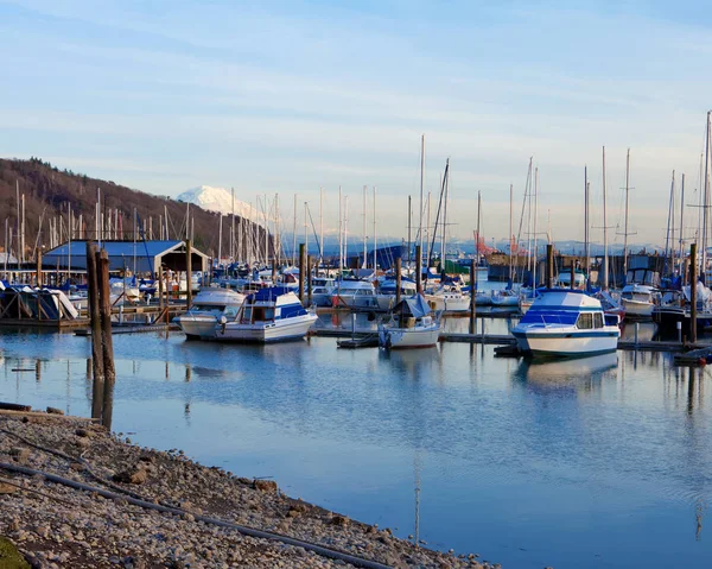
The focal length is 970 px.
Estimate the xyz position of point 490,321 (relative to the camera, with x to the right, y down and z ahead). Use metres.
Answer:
(8.21, 2.24, 59.22)

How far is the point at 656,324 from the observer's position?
5666 centimetres

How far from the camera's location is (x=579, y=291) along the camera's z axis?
127 ft

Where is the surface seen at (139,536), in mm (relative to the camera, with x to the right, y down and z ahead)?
(-2480, 2881, 11125)

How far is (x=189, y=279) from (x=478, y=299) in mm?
24371

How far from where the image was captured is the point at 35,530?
1063 centimetres

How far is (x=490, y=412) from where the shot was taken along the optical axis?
84.0ft

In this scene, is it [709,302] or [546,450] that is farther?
[709,302]

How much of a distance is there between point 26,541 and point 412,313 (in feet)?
102

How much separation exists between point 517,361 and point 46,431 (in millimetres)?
22155

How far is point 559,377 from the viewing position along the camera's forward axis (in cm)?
3316

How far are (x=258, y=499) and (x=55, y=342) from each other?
27.9 metres

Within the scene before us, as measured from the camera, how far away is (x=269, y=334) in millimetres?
41438

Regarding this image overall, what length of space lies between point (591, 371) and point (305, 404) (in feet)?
42.5

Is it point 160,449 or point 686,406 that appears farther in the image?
point 686,406

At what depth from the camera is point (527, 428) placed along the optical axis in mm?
23406

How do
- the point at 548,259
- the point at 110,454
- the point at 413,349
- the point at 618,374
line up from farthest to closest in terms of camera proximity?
the point at 548,259 > the point at 413,349 > the point at 618,374 > the point at 110,454

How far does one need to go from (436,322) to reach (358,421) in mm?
18116

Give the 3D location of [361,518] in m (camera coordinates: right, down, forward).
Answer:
(0.08, 3.64, 15.11)

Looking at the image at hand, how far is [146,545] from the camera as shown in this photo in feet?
35.2

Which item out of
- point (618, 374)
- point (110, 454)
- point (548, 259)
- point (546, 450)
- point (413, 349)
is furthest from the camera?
point (548, 259)

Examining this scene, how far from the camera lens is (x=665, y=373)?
3391cm

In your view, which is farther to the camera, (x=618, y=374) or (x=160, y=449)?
(x=618, y=374)
